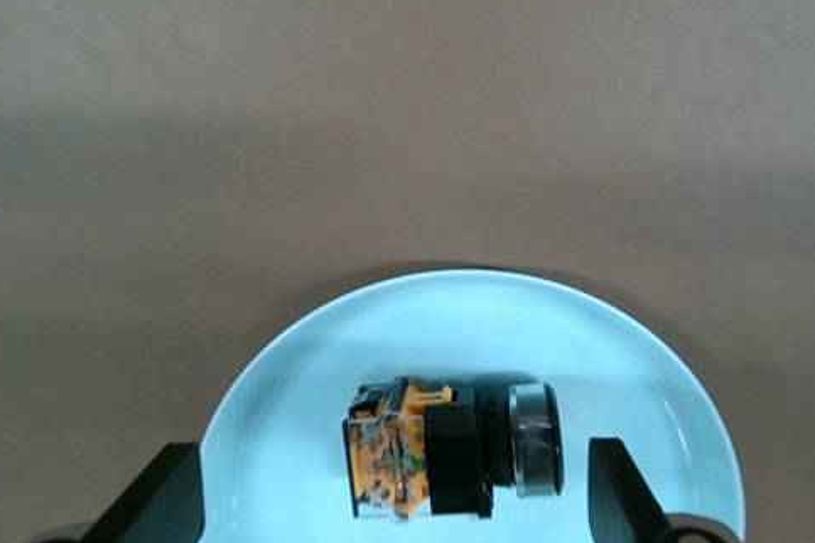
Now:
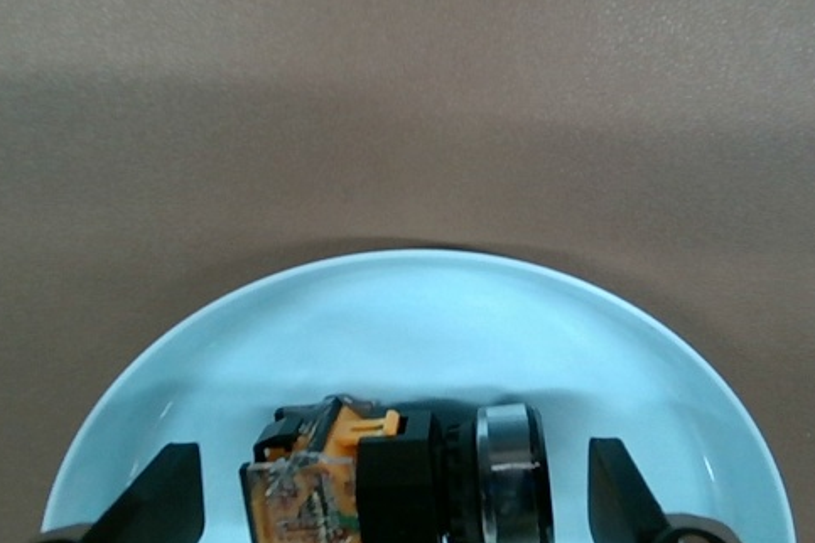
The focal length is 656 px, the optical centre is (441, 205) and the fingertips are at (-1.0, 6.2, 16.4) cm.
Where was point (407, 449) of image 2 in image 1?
[459, 411]
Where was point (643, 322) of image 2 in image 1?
[629, 324]
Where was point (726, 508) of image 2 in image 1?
[693, 472]
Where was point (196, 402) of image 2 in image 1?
[301, 381]
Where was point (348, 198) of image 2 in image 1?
[415, 230]
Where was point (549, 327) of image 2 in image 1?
[561, 327]
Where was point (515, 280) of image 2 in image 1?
[536, 293]
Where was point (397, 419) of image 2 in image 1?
[451, 391]
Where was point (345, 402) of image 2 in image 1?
[410, 381]
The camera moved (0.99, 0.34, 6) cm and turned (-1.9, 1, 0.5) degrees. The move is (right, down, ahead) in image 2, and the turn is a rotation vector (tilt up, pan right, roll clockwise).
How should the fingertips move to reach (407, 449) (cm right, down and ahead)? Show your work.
In image 1: (459, 411)
Lens distortion: small
With the camera's turn undone = (459, 411) rotated by (1.9, -1, -0.5) degrees = (449, 387)
Disparity in y = 387 − 449 = -62 px
Pixels from centre = 387 − 205 = 182 px
Depth = (focal length × move down − pixels from centre × move ahead) ÷ disparity = (656 × 0.34 − 182 × 6) ÷ (-62) = (223.04 − 1092) ÷ (-62) = -868.96 ÷ (-62) = 14.0 cm
Right of the camera = (x − centre x) × depth ÷ focal length = (407 − 441) × 14.0 ÷ 656 = -0.7 cm
Down from the camera = (y − centre y) × depth ÷ focal length = (449 − 205) × 14.0 ÷ 656 = 5.2 cm
From the fingertips = (right, down, depth) − fingertips = (-0.7, 5.2, 14.0) − (-1.0, 6.2, 16.4) = (0.3, -1.0, -2.4) cm
Would closing now pinch that exact spot? maybe
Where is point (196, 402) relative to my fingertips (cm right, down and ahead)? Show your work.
In image 1: (301, 381)
Lens distortion: small
With the camera's turn undone = (301, 381) rotated by (1.9, -1, -0.5) degrees = (292, 360)
Disparity in x = 292 − 196 = 96 px
Pixels from centre = 292 − 441 = -149 px
Depth = (focal length × move right − pixels from centre × move ahead) ÷ disparity = (656 × 0.99 − (-149) × 6) ÷ 96 = (649.44 − (-894)) ÷ 96 = 1543.44 ÷ 96 = 16.1 cm
Right of the camera = (x − centre x) × depth ÷ focal length = (196 − 441) × 16.1 ÷ 656 = -6.0 cm
Down from the camera = (y − centre y) × depth ÷ focal length = (402 − 205) × 16.1 ÷ 656 = 4.8 cm
From the fingertips = (right, down, depth) − fingertips = (-6.0, 4.8, 16.1) − (-1.0, 6.2, 16.4) = (-5.0, -1.4, -0.3) cm
Would closing now pinch that exact spot? maybe
